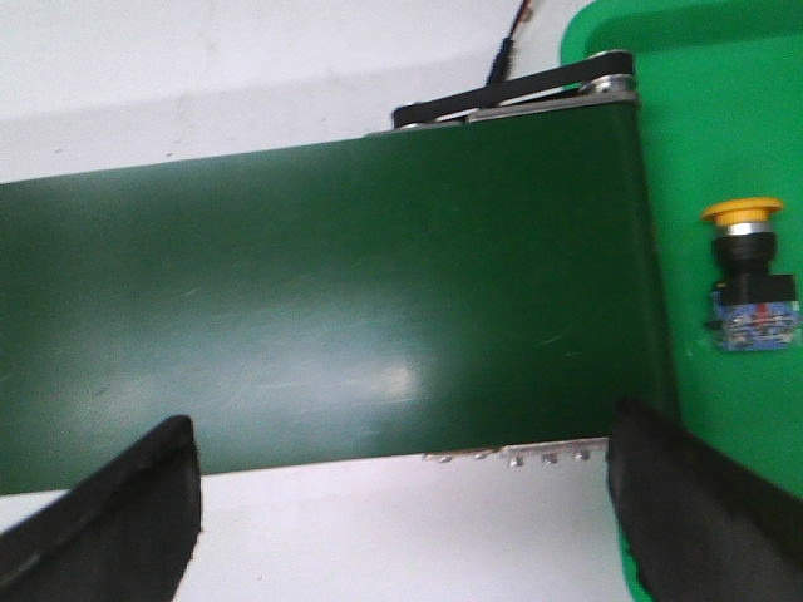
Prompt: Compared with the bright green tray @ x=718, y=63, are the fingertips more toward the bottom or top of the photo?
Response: The fingertips are closer to the bottom edge than the bright green tray @ x=718, y=63.

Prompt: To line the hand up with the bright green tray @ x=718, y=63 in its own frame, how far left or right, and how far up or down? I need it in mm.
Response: The gripper should go 179 millimeters right and 65 millimeters up.

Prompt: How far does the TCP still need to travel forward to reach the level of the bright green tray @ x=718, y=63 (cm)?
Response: Looks like 28.2 centimeters.

